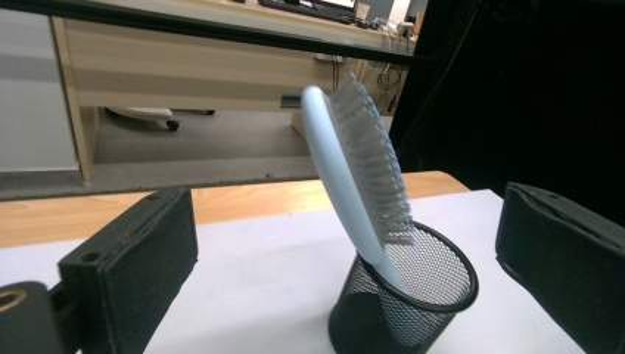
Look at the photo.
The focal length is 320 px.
Prompt: What's the camera's distance to the spot at 354,140 (centimeters)? Tell me briefly.
Response: The spot at 354,140 is at a depth of 16.2 centimeters.

Prompt: What's the camera's distance to the cup at 401,298 (centimeters)? Tell me briefly.
Response: The cup at 401,298 is at a depth of 19.4 centimeters.

Prompt: What's the camera's distance to the hairbrush at 347,177 (centimeters)? Tell me briefly.
Response: The hairbrush at 347,177 is at a depth of 15.6 centimeters.

Prompt: What's the camera's distance to the spot at 305,152 (centimeters)? Tell me briefly.
Response: The spot at 305,152 is at a depth of 192.2 centimeters.

Prompt: What's the camera's distance to the spot at 422,44 (centimeters)? Tell me briefly.
Response: The spot at 422,44 is at a depth of 132.4 centimeters.

Prompt: What's the camera's distance to the spot at 40,137 (centimeters)? Tell me briefly.
Response: The spot at 40,137 is at a depth of 112.3 centimeters.

Prompt: If I'm looking through this camera, how far away is the spot at 12,189 (centimeters)? Tell me briefly.
Response: The spot at 12,189 is at a depth of 114.2 centimeters.

